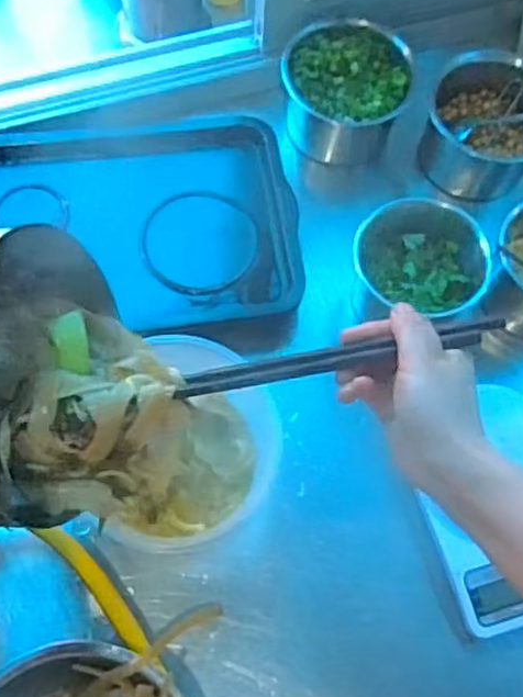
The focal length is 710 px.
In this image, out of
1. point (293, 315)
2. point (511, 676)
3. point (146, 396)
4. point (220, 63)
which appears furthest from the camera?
point (220, 63)

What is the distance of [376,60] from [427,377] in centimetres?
46.2

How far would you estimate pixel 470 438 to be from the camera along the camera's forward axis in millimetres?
379

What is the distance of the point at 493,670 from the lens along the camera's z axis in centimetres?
55.7

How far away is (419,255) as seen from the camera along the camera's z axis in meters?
0.68

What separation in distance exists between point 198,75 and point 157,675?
0.58m

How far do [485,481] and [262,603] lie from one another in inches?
11.07

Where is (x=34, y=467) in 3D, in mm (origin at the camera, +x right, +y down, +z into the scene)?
(-146, 76, 449)

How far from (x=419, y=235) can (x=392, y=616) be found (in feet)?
1.12

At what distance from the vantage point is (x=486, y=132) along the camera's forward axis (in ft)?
2.43

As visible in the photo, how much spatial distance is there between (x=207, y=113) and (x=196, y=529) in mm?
440

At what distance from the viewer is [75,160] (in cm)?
72.0

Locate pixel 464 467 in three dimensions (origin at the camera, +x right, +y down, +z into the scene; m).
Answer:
(0.105, 0.062, 0.369)

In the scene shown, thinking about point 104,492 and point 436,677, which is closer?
point 104,492

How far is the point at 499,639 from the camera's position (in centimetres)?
56.4

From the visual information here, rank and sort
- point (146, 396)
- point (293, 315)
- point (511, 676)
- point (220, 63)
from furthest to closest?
point (220, 63) > point (293, 315) > point (511, 676) > point (146, 396)

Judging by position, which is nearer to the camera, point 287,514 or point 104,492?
point 104,492

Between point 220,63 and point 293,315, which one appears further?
point 220,63

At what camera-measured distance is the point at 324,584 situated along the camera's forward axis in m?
0.59

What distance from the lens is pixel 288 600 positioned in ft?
1.90

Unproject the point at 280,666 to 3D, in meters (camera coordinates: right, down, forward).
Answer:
(0.015, 0.256, 0.560)

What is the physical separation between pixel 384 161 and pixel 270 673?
533 mm

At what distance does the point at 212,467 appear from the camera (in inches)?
22.75
